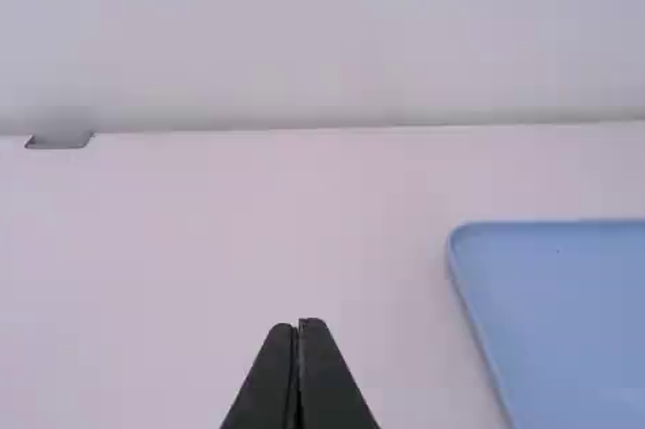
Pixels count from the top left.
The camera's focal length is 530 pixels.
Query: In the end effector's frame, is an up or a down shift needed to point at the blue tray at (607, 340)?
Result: down
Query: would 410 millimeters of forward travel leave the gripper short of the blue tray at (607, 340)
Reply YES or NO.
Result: NO
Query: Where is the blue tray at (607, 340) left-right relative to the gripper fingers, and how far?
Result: right by 191 millimeters
